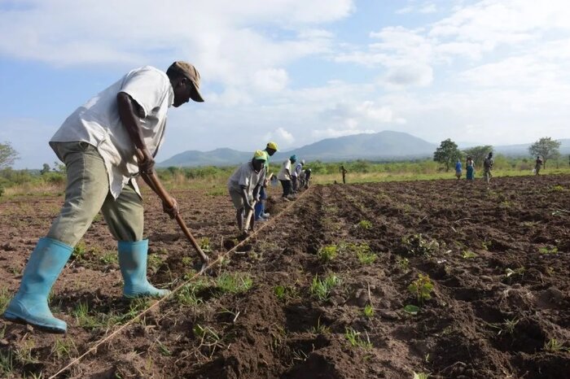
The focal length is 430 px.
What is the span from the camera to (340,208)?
474 inches

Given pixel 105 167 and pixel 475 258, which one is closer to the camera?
pixel 105 167

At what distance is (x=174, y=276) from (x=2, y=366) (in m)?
2.04

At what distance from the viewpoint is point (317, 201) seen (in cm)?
1485

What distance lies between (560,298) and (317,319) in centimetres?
191

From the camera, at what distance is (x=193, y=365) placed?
8.32ft

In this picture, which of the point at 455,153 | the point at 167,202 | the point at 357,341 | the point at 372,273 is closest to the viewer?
the point at 357,341

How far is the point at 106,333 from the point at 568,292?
139 inches

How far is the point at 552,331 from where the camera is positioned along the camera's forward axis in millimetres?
2701

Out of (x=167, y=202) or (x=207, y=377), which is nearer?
(x=207, y=377)

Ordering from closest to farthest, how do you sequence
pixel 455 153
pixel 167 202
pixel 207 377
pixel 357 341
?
pixel 207 377 → pixel 357 341 → pixel 167 202 → pixel 455 153

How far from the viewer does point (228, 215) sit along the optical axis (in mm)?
11523

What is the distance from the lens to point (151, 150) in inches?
140

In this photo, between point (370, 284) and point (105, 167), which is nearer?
point (105, 167)

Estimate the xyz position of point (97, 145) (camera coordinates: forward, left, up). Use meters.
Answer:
(2.97, 1.29, 0.30)

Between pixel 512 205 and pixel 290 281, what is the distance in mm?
8097

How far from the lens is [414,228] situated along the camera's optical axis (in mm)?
7656

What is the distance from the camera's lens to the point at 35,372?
8.40ft

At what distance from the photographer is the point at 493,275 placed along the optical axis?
4.23 meters

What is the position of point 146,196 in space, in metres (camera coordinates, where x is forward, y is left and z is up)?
(21.36, 6.86, -0.34)

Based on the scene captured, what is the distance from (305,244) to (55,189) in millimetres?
27456

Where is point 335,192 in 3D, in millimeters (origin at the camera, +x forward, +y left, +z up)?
(19672, -2316, -130)

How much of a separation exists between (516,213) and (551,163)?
5306 centimetres
